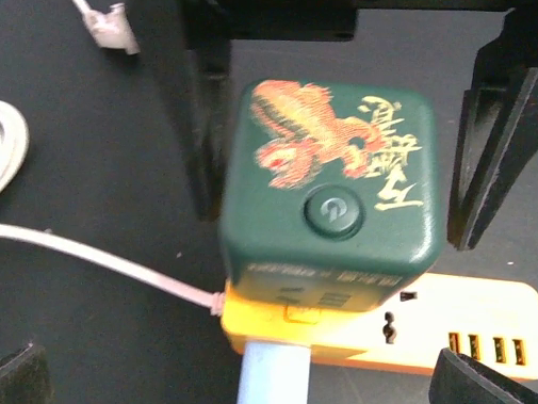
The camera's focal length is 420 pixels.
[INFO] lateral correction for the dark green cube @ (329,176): Right
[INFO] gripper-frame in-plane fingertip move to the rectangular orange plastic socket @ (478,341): 12 cm to the right, 7 cm down
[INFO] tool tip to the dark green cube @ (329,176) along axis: 3 cm
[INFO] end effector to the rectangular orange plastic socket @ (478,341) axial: 9 cm
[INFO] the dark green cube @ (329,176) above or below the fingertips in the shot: Above
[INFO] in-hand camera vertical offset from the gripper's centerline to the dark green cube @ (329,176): 4 cm up
